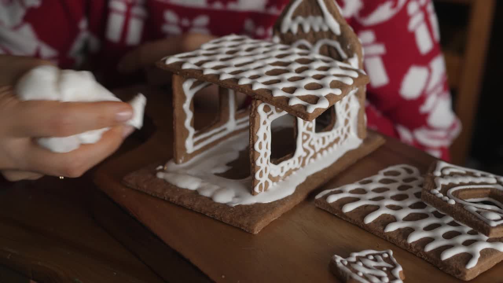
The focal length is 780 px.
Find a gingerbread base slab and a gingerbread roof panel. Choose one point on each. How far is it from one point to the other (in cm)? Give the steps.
Gingerbread base slab: at (246, 211), depth ≈ 50.2 cm
Gingerbread roof panel: at (270, 72), depth ≈ 52.0 cm
Gap in the image plane ≈ 9.2 cm
Depth gap = 52.0 - 50.2 = 1.8 cm
Total distance = sqrt(gap in the image plane^2 + depth gap^2) = sqrt(9.2^2 + 1.8^2) = 9.4 cm
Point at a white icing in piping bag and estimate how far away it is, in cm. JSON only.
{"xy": [71, 92], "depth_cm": 47.7}
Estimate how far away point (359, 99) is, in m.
0.577
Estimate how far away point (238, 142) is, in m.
0.592
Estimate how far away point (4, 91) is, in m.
0.484
